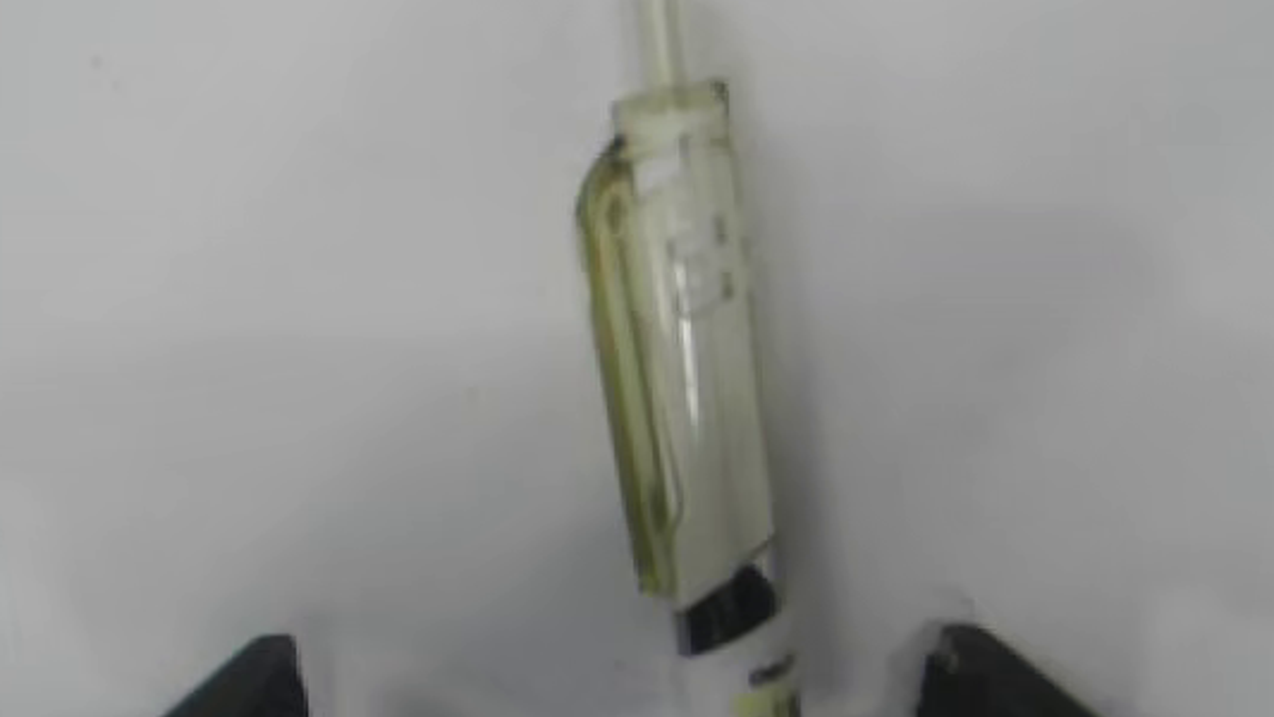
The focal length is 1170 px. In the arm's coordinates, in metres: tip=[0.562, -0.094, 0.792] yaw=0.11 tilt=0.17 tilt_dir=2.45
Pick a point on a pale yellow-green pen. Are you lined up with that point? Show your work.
Pale yellow-green pen: pixel (708, 510)
Going straight down, the gripper lands at: (611, 643)
Gap right in the picture ≈ 0.010 m
Gap up in the picture ≈ 0.019 m
Picture right, in the arm's axes = (cos(yaw), sin(yaw)) = (cos(0.11), sin(0.11)) = (0.994, 0.110)
Picture up, in the arm's axes = (-sin(yaw), cos(yaw)) = (-0.110, 0.994)
Move = gap right · picture right + gap up · picture up = 0.010 · (0.994, 0.110) + 0.019 · (-0.110, 0.994) = (0.008, 0.020) m
New position = tip + move = (0.562, -0.094) + (0.008, 0.020) = (0.570, -0.074) m
Length of the move = √(0.008² + 0.020²) = 0.022 m
Lined up (within 0.02 m)? 0.022 ≥ 0.02, so no
